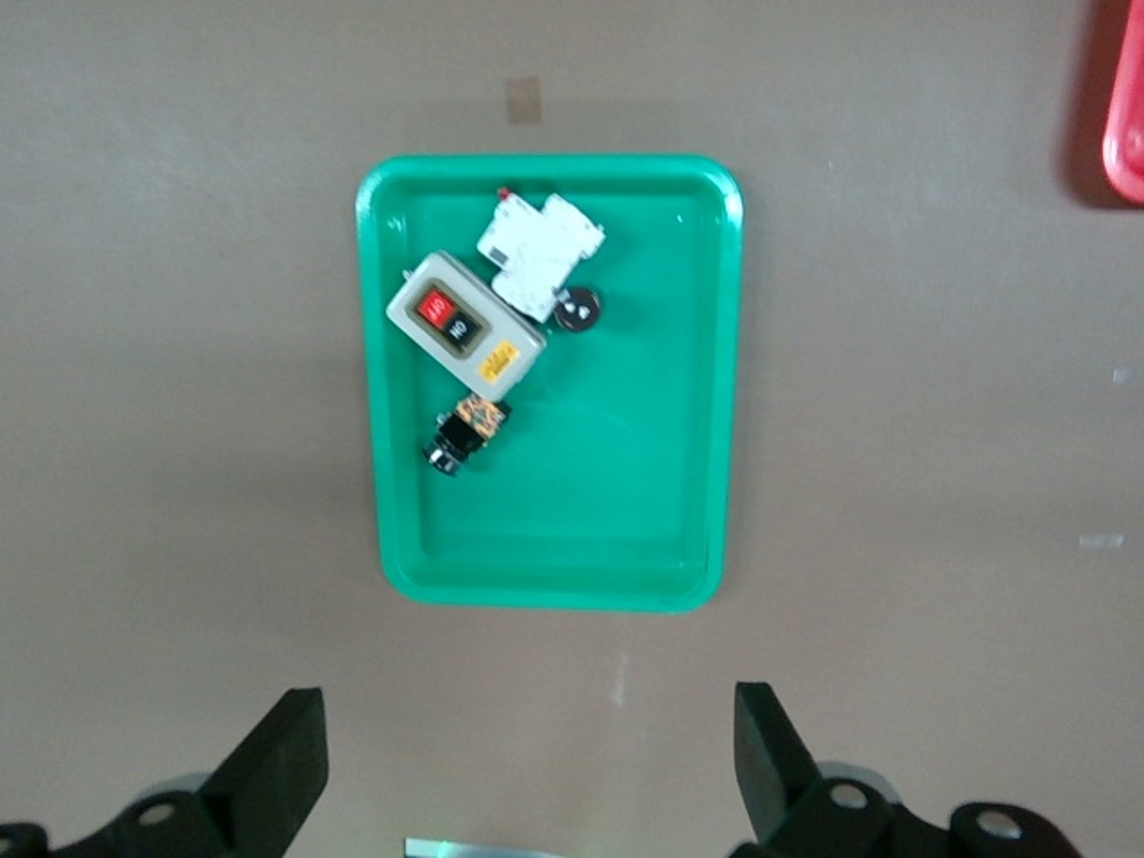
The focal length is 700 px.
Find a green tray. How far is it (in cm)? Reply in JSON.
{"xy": [594, 504], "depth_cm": 54.5}
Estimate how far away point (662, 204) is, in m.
0.483
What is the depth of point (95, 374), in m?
0.549
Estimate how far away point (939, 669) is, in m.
0.562
